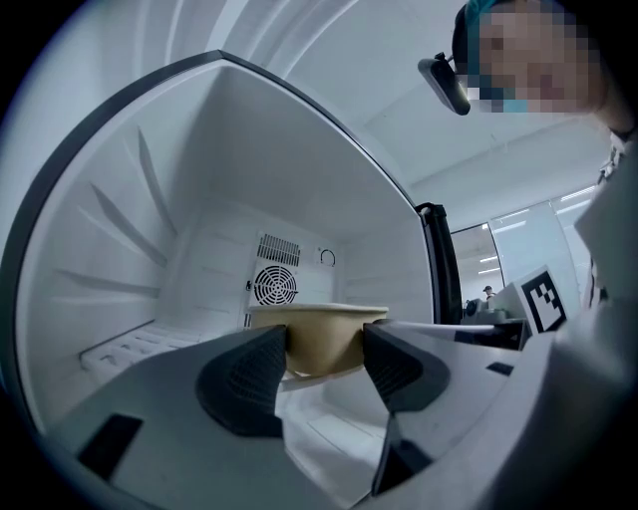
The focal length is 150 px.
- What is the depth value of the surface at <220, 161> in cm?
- 16.3 centimeters.
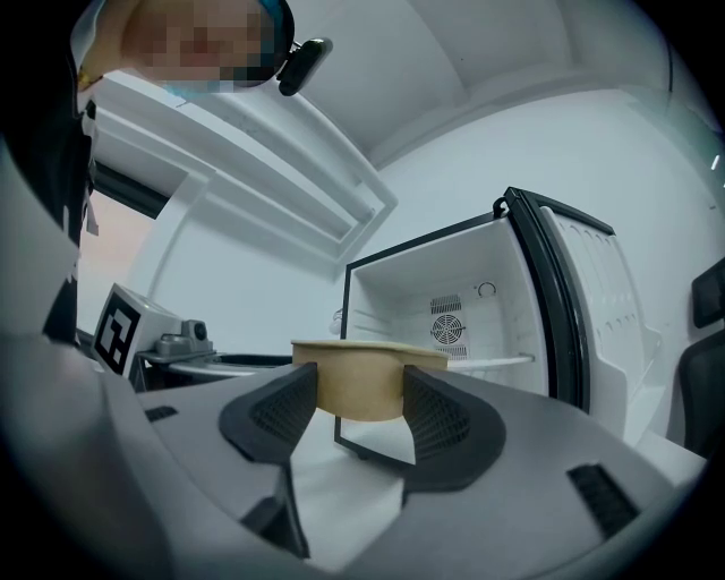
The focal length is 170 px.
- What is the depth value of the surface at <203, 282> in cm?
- 58.4 centimeters.
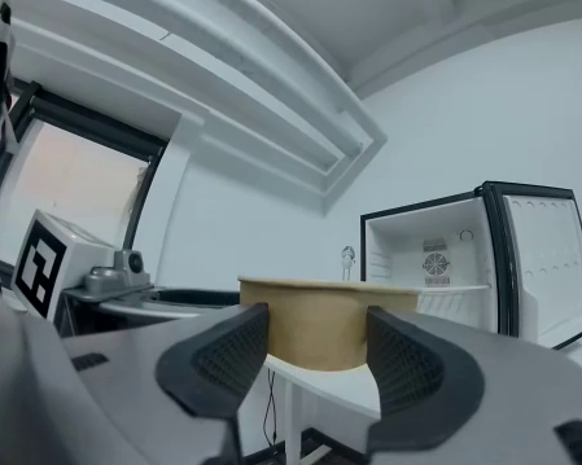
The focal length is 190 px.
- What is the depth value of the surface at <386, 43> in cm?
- 124.7 centimeters.
